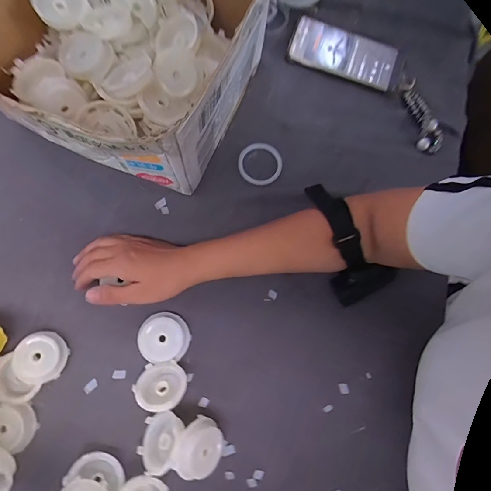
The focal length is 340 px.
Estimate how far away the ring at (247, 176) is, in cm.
45.4
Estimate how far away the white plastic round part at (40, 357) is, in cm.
37.3
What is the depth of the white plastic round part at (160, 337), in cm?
39.6
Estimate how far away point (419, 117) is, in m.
0.445
